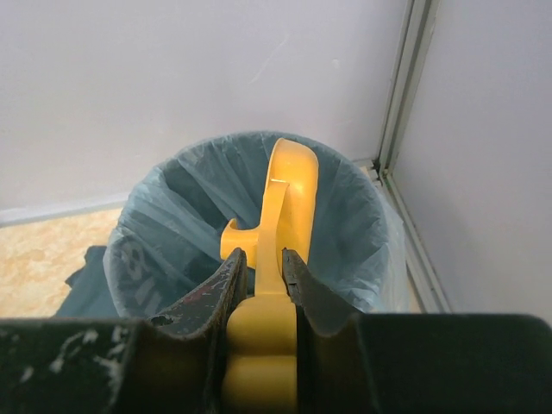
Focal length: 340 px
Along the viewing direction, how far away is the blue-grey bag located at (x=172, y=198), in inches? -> In this image, the depth of the blue-grey bag located at (x=172, y=198) is roughly 13.4 in.
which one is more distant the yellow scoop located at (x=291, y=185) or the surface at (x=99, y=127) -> Between the yellow scoop located at (x=291, y=185) and the surface at (x=99, y=127), the object deeper in the scene is the surface at (x=99, y=127).
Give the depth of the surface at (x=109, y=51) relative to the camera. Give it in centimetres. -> The surface at (x=109, y=51) appears at a camera distance of 45.9 cm.
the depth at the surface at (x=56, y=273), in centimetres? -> The camera is separated from the surface at (x=56, y=273) by 59.5 cm.
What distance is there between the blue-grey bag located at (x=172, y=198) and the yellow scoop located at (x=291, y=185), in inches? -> The straight-line distance between the blue-grey bag located at (x=172, y=198) and the yellow scoop located at (x=291, y=185) is 7.1 in.
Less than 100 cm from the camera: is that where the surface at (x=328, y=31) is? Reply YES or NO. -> YES
